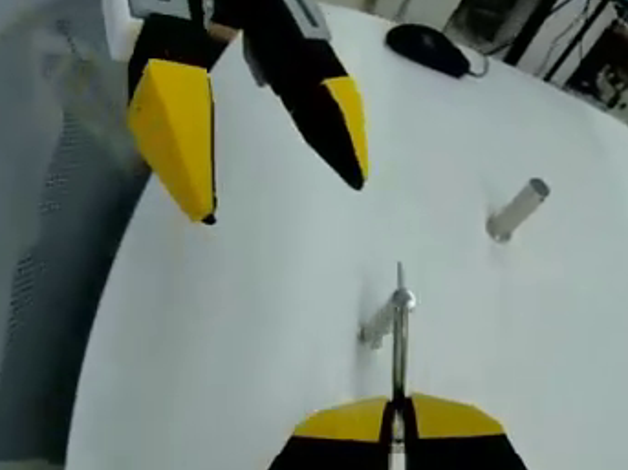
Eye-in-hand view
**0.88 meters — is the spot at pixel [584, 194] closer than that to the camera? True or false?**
True.

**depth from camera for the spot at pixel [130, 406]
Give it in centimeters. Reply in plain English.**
The camera is separated from the spot at pixel [130, 406] by 19.2 centimeters.

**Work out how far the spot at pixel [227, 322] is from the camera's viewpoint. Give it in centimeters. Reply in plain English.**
The distance between the lens and the spot at pixel [227, 322] is 23.0 centimeters.

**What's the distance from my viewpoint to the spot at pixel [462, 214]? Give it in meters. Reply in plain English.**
From the lens, the spot at pixel [462, 214] is about 0.311 meters away.

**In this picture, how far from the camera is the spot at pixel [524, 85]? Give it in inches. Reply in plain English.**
The spot at pixel [524, 85] sits 18.5 inches from the camera.

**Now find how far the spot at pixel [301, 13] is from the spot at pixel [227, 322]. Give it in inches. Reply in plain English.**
A straight line from the spot at pixel [227, 322] to the spot at pixel [301, 13] would be 6.9 inches long.

